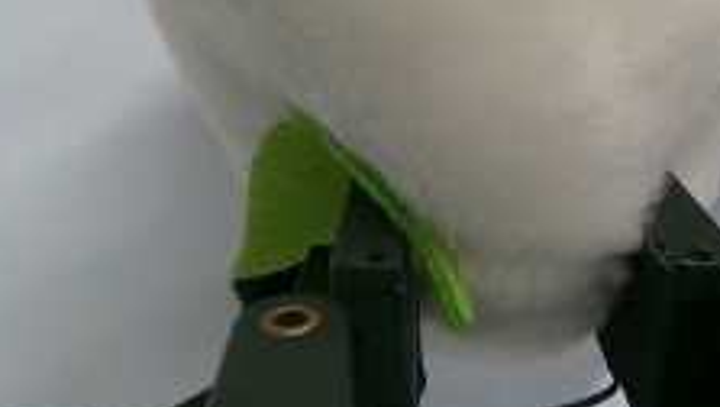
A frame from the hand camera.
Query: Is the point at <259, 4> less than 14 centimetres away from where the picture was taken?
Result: Yes.
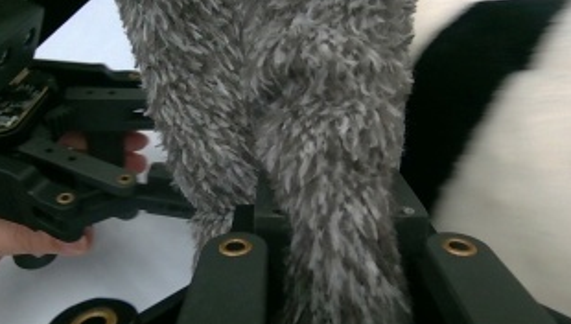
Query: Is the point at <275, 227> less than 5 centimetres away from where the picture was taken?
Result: No.
